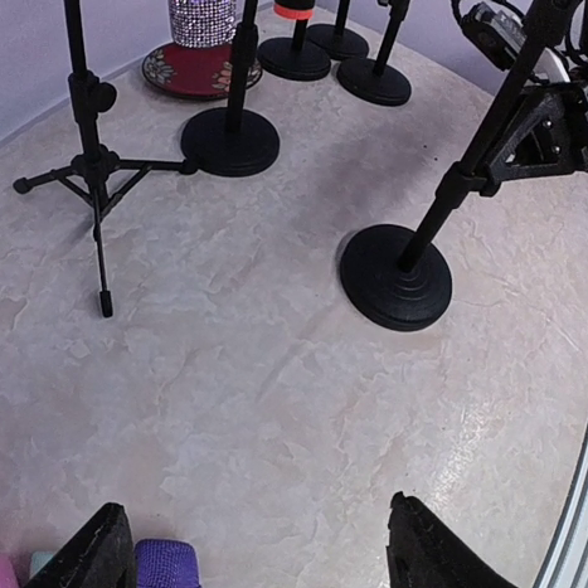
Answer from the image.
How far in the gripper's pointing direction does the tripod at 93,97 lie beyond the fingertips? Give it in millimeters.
Approximately 246 millimeters
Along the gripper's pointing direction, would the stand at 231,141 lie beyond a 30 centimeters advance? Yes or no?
Yes
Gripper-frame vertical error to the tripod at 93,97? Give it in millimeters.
Up 95 millimeters
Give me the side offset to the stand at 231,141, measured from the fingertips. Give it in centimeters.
Left 2.6 centimeters
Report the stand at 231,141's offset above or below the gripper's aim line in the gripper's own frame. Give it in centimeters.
Up 4.2 centimeters
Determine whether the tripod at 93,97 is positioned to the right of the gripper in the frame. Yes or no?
No
